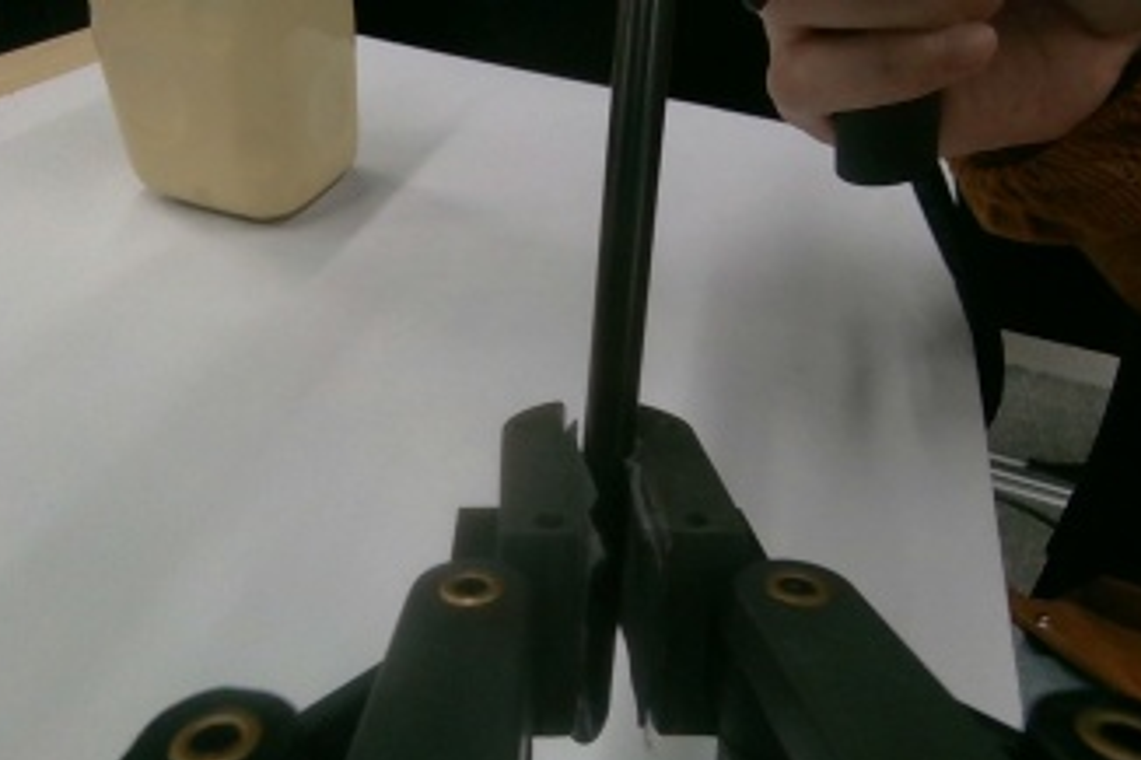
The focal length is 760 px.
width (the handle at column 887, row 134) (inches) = 0.9
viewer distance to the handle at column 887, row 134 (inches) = 7.0
